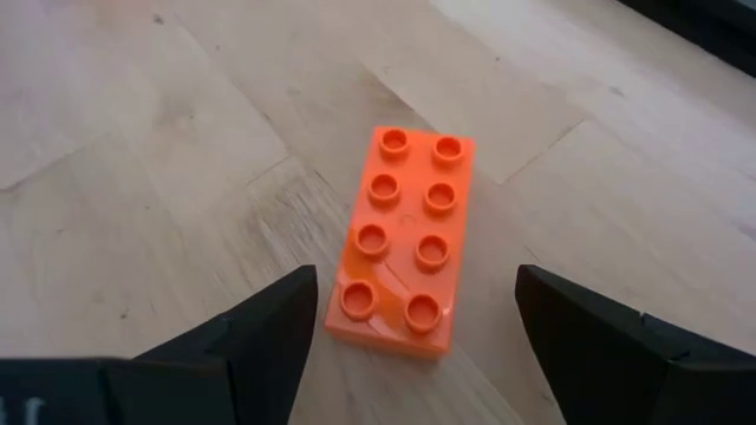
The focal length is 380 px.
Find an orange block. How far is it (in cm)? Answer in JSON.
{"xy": [390, 313], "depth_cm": 9.4}
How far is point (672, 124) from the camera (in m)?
0.138
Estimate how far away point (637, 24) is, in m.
0.161
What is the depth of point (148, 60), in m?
0.162
